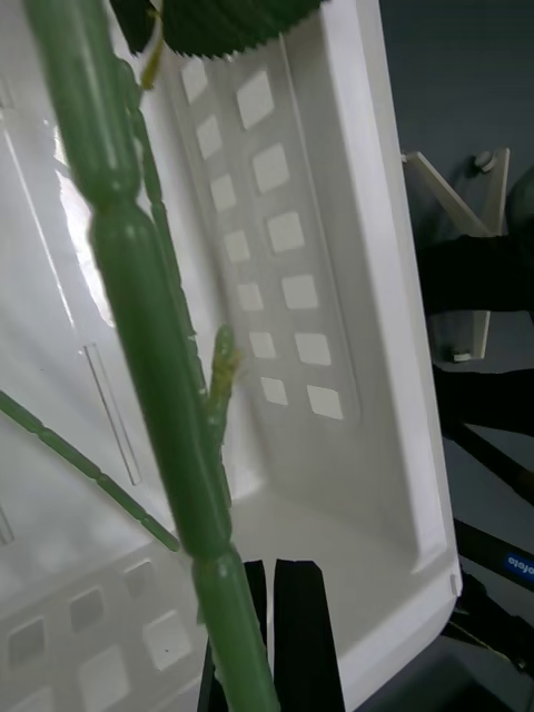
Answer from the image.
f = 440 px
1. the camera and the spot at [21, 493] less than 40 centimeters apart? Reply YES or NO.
YES.
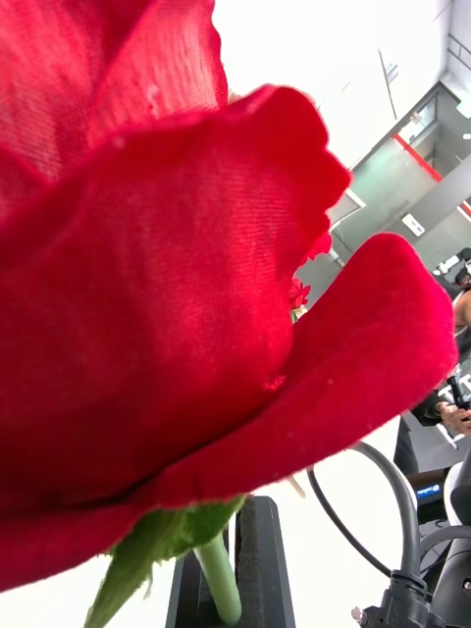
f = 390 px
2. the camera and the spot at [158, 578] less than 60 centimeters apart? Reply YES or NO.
YES.
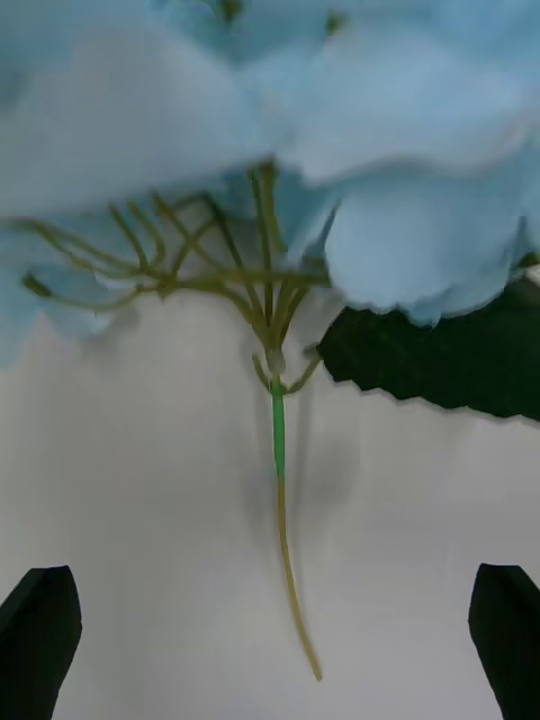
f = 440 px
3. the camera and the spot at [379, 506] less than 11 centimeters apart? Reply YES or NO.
NO.
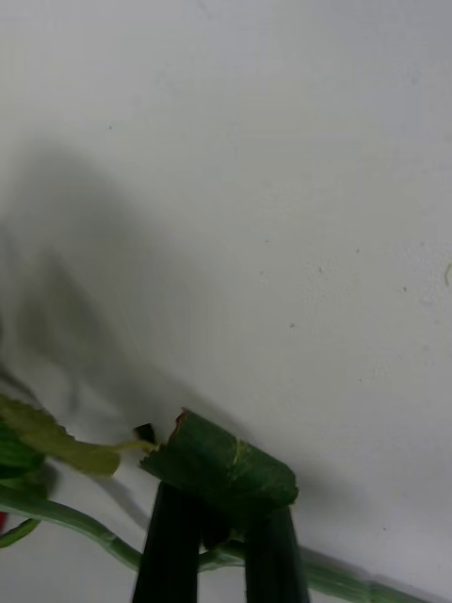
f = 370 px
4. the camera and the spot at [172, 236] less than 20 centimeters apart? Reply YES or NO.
YES.
